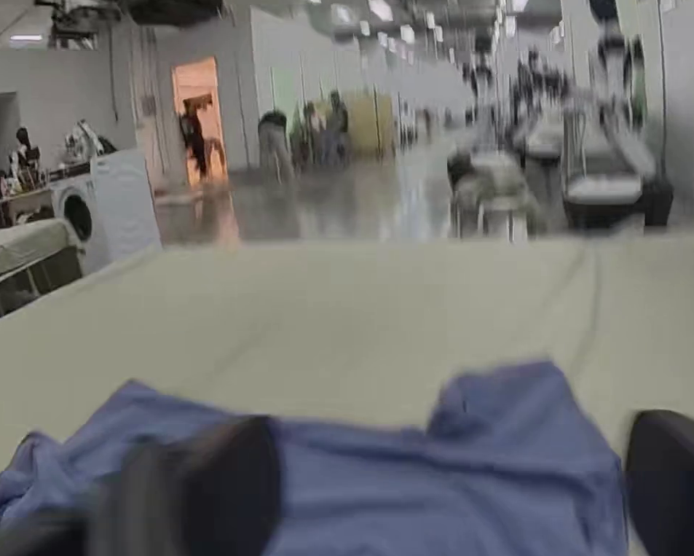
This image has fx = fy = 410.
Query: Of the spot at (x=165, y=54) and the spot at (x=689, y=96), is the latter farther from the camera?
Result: no
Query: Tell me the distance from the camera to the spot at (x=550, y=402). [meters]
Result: 0.42 metres
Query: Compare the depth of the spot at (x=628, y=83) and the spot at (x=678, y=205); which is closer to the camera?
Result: the spot at (x=628, y=83)
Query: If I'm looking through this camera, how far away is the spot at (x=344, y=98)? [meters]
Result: 7.62 metres
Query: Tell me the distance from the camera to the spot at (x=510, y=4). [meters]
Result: 6.45 metres
